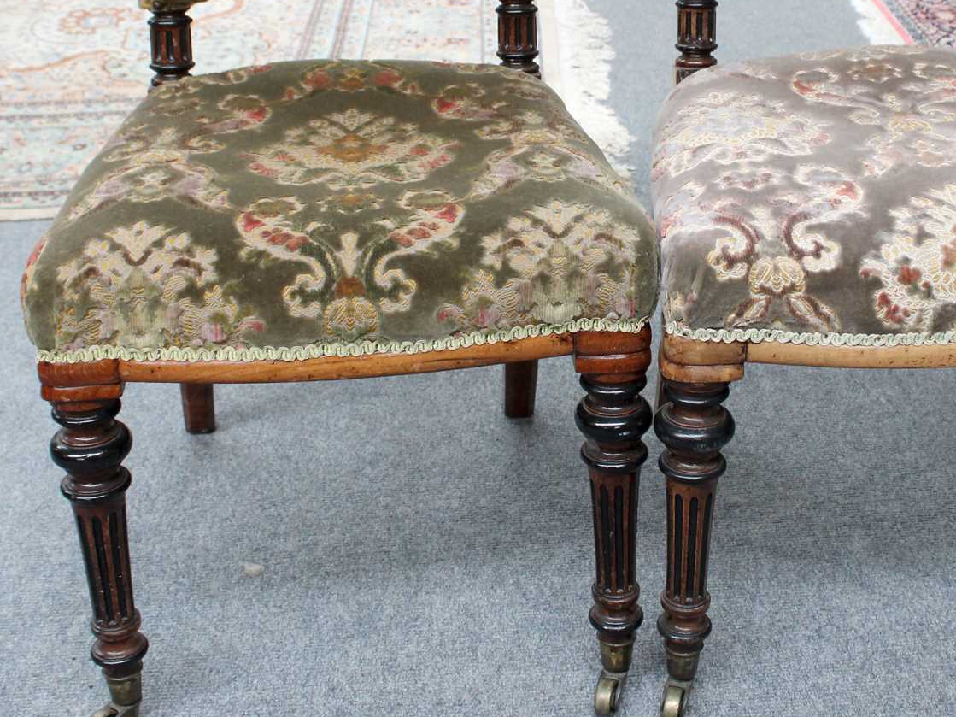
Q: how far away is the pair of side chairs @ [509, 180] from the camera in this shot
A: 179.3 cm
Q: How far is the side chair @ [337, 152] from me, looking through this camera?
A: 185.9 cm
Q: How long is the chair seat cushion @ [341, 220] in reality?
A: 46.3 cm
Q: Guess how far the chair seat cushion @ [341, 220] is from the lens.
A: 172.8 cm
